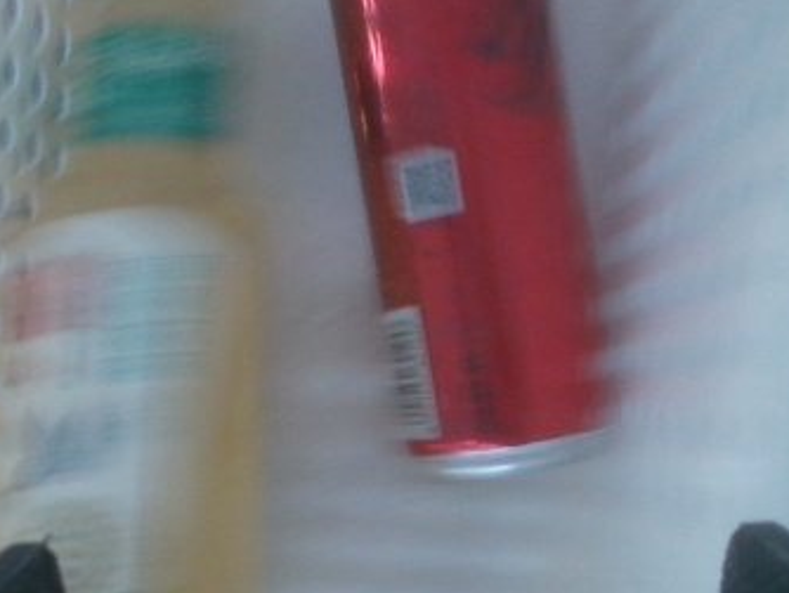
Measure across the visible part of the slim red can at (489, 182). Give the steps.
Real span ≈ 4.9 cm
Edges: (366, 203), (573, 169)
Span in pixels = √((573 - 366)² + (203 - 169)²) = 210 px
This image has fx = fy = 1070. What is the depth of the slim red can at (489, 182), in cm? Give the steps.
Distance = focal length × real span / span in pixels = 1070 × 4.9 / 210 = 25.0 cm
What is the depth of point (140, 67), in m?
0.248
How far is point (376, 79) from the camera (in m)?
0.238
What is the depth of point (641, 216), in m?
0.287
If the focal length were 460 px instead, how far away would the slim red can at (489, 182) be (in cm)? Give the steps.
Distance = focal length × real span / span in pixels = 460 × 4.9 / 210 = 10.7 cm
